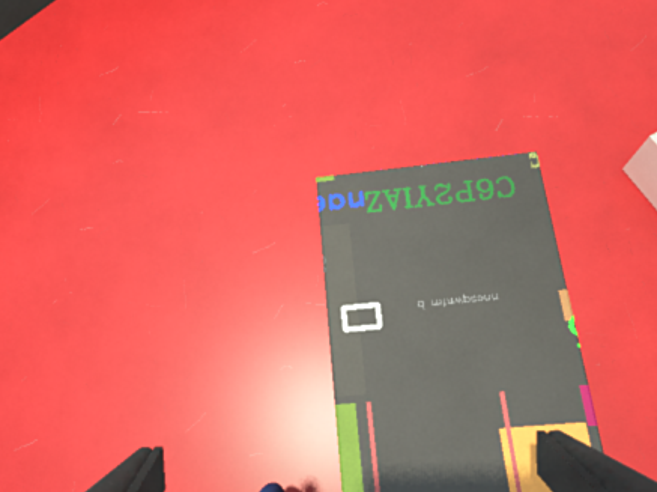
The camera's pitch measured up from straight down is 20 deg.
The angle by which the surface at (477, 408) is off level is 0 deg.
